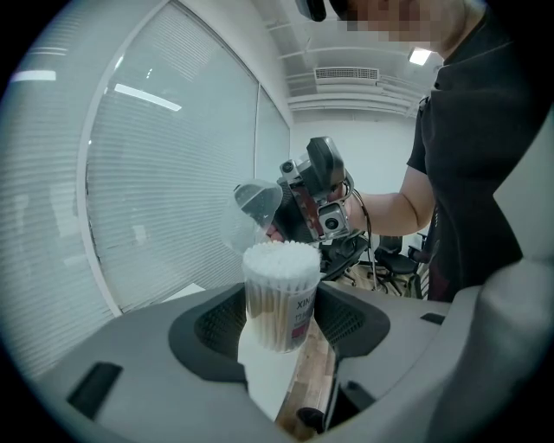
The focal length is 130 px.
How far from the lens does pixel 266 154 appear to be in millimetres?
1222

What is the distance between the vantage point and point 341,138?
1.78 m

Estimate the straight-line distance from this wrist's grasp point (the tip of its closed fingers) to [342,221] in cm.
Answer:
10.9

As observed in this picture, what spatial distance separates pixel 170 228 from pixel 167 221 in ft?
0.13

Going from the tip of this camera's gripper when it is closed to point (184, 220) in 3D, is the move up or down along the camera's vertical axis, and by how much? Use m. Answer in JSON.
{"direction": "up", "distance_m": 0.055}

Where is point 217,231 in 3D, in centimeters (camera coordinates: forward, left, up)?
(77.0, 36.3, -6.8)

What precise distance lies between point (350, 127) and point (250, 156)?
74.66 inches

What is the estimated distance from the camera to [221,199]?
2.518ft

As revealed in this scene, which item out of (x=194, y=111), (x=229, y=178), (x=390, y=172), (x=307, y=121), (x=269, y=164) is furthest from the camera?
(x=307, y=121)

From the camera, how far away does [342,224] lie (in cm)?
16.3

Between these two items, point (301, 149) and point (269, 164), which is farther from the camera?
point (301, 149)

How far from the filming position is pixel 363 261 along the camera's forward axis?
79.81 inches

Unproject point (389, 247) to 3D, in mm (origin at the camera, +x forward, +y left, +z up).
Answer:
(1343, -1433, -338)

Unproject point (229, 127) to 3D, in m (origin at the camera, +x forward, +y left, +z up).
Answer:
(0.726, 0.305, 0.611)

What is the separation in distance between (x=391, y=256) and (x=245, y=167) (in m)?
1.93

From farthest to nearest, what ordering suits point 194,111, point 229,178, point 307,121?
point 307,121
point 229,178
point 194,111

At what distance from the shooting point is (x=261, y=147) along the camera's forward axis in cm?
112.5

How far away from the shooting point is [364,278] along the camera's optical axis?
166.2 centimetres

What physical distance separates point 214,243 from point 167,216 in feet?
1.09

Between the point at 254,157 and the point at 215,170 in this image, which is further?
the point at 254,157

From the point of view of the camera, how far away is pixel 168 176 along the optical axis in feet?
1.48

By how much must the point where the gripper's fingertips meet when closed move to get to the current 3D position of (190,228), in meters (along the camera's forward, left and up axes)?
(0.477, 0.441, 0.011)

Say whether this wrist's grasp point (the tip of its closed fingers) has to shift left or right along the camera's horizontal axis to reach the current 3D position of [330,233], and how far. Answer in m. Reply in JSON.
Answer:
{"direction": "right", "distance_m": 0.068}

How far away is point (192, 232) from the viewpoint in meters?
0.60

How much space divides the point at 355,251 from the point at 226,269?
91.4cm

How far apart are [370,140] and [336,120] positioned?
2.167ft
